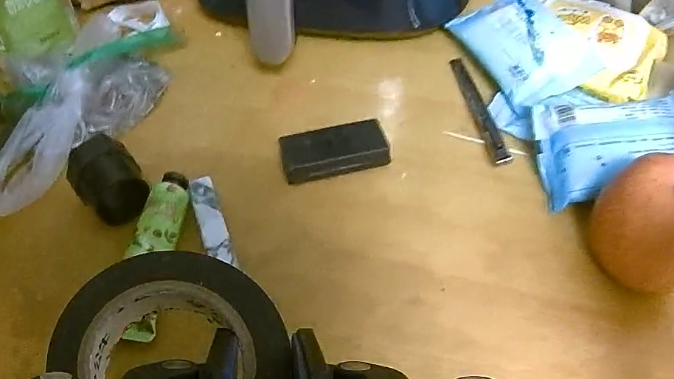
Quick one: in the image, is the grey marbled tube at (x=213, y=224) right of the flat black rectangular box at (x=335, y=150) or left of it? left
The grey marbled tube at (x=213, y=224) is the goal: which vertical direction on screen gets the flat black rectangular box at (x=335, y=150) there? down
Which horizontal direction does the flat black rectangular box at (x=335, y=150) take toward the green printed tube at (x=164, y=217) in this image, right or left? left
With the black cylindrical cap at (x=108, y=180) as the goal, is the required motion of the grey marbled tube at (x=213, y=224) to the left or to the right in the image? left
